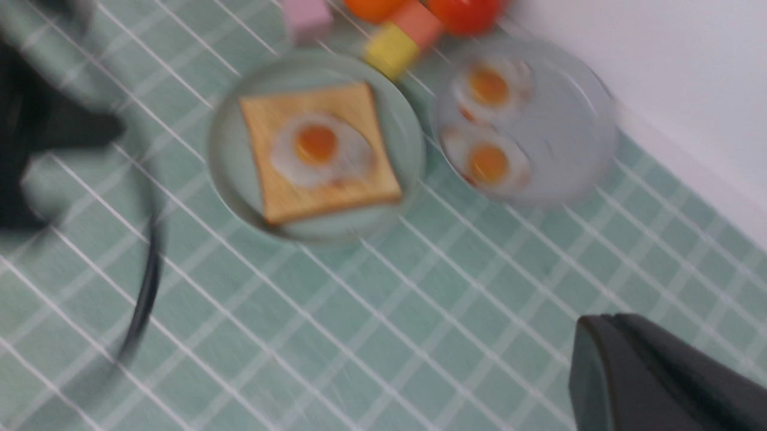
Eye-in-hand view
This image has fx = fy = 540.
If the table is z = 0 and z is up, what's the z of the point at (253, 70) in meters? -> 0.021 meters.
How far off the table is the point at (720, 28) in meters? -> 0.140 meters.
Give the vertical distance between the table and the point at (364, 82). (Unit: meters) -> 0.019 meters.
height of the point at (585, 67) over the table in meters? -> 0.021 meters.
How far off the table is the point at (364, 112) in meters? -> 0.023 meters.
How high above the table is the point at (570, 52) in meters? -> 0.020 meters.
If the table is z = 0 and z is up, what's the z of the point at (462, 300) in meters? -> 0.000 meters.
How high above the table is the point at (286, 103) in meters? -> 0.023 meters.
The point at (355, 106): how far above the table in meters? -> 0.023 meters.
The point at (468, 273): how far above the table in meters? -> 0.000 meters.
